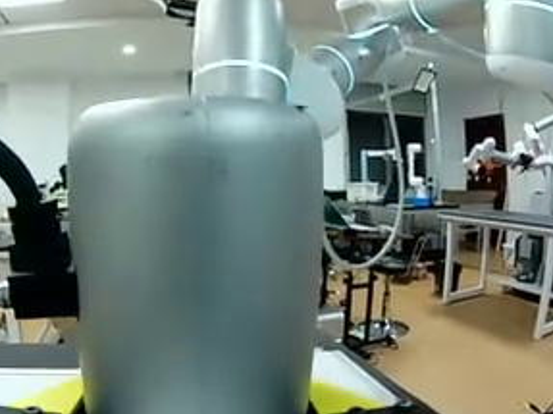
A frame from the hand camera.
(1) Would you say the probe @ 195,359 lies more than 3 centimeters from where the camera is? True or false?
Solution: true
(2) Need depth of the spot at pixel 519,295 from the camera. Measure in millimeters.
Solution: Roughly 3324 millimeters.
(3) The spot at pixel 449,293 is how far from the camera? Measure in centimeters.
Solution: About 317.6 centimeters.
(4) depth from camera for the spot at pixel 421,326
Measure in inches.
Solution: 106.5 inches.
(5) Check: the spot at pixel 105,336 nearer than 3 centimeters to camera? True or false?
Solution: false
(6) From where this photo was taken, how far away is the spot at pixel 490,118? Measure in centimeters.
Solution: The camera is 553.6 centimeters from the spot at pixel 490,118.
